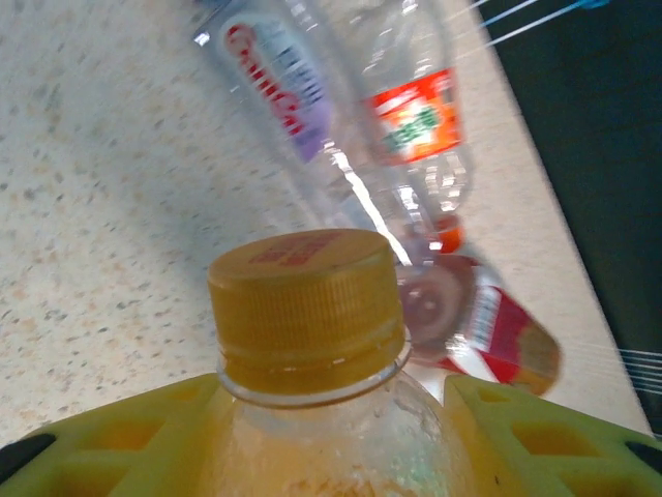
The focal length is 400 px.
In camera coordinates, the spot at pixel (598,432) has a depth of 2.5 inches.
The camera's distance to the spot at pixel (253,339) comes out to 2.7 inches.
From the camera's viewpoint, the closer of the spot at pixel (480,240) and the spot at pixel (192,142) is the spot at pixel (192,142).
